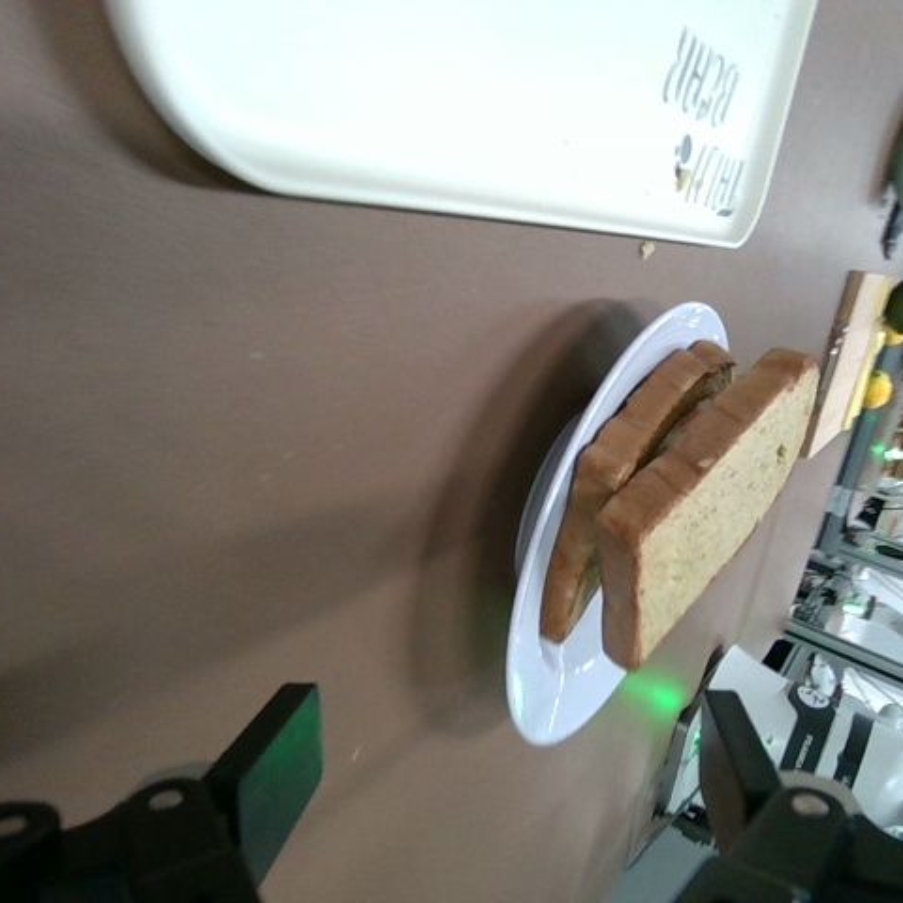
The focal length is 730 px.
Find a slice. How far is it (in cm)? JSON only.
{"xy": [678, 522], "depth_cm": 27.8}
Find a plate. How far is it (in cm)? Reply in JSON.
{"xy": [557, 681], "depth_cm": 35.7}
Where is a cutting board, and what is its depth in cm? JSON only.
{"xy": [858, 337], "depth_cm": 97.1}
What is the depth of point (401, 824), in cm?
31.5
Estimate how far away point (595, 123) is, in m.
0.268
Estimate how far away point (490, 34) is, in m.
0.207
